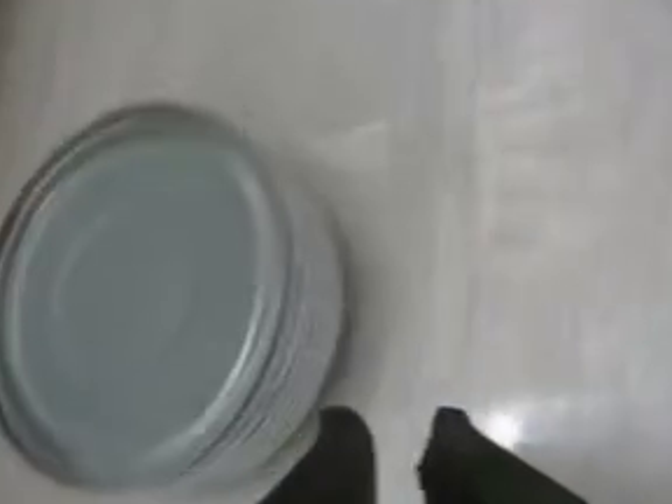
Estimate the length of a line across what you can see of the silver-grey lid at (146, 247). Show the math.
Actual size: about 8.8 cm
Endpoints: (82, 483), (184, 109)
Apparent size = sqrt((184 - 82)^2 + (483 - 109)^2) = 388 px
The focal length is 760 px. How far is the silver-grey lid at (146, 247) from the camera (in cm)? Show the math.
Depth = focal length * actual size / apparent size = 760 * 8.8 / 388 = 17.2 cm
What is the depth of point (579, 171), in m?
0.17
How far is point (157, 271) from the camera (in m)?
0.17
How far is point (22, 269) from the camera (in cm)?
18.5
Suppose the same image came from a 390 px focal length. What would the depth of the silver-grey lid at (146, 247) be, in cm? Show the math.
Depth = focal length * actual size / apparent size = 390 * 8.8 / 388 = 8.8 cm
